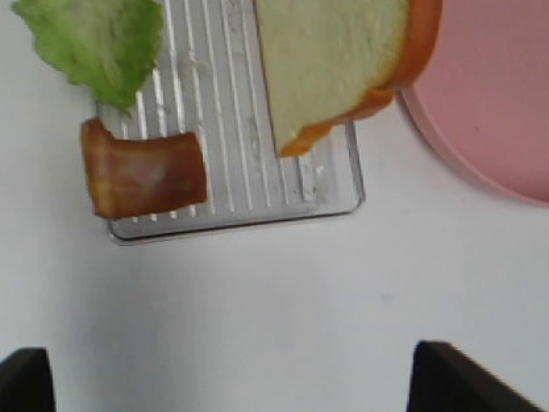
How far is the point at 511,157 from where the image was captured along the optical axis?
0.42m

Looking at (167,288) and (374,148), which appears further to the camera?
(374,148)

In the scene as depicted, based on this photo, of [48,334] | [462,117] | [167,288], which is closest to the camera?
[48,334]

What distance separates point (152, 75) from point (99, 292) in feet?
0.41

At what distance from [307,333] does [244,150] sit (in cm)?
11.1

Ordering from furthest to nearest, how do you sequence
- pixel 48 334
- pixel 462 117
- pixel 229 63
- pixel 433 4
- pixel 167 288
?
pixel 462 117, pixel 229 63, pixel 167 288, pixel 48 334, pixel 433 4

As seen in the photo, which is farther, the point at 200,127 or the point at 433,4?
the point at 200,127

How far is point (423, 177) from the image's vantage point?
408 mm

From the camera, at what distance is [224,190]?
14.56 inches

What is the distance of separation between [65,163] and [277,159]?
0.394 feet

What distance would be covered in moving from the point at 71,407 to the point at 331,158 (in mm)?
202

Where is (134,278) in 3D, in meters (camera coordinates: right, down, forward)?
(-0.076, 0.039, 0.347)

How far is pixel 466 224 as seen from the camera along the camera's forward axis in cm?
41.1

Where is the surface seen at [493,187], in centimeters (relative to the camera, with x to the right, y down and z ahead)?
(12.6, -1.1, 39.0)

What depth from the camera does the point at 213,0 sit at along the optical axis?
15.24 inches

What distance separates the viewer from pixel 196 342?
351mm

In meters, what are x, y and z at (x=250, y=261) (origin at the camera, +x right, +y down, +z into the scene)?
(-0.013, 0.031, 0.368)

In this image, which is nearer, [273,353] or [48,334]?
[48,334]

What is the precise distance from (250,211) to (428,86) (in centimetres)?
13.8

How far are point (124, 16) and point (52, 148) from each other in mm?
81

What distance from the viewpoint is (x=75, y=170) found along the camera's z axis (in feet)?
1.14

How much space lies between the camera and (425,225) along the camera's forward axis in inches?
15.87

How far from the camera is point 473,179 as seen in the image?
39.7cm
